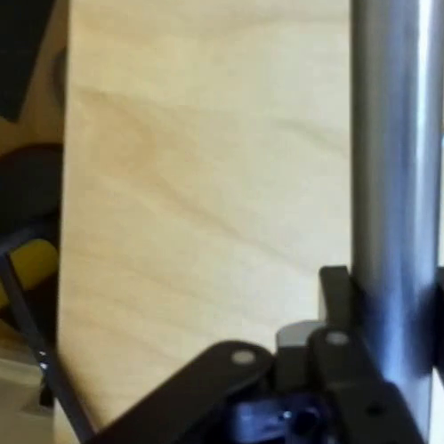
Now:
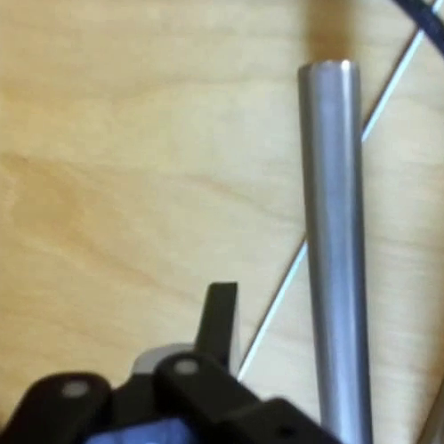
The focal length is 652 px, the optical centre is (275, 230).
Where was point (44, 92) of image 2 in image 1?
[128, 24]
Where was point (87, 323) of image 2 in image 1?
[163, 271]
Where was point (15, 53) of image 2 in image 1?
out of view
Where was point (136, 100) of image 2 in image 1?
[227, 35]
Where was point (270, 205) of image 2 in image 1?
hidden
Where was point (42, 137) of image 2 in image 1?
[124, 73]
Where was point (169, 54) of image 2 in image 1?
out of view
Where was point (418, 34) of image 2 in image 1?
out of view
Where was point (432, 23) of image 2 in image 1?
out of view
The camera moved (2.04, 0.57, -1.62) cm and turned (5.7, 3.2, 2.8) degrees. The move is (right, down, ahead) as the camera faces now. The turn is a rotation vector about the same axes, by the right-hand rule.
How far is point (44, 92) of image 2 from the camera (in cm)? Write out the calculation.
Match in image 1: (128, 24)
Lens distortion: small
Corrected for the turn = (128, 24) rotated by (-5.7, -3.2, -2.8) degrees = (85, 99)
Disparity in x = 85 − 44 = 41 px
Pixels from centre = 85 − 275 = -190 px
Depth = (focal length × move right − pixels from centre × move ahead) ÷ disparity = (652 × 2.04 − (-190) × (-1.62)) ÷ 41 = (1330.08 − 307.8) ÷ 41 = 1022.28 ÷ 41 = 24.9 cm
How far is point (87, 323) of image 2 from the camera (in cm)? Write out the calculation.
Match in image 1: (163, 271)
Lens distortion: small
Corrected for the turn = (163, 271) rotated by (-5.7, -3.2, -2.8) degrees = (127, 344)
Disparity in x = 127 − 87 = 40 px
Pixels from centre = 127 − 275 = -148 px
Depth = (focal length × move right − pixels from centre × move ahead) ÷ disparity = (652 × 2.04 − (-148) × (-1.62)) ÷ 40 = (1330.08 − 239.76) ÷ 40 = 1090.32 ÷ 40 = 27.3 cm
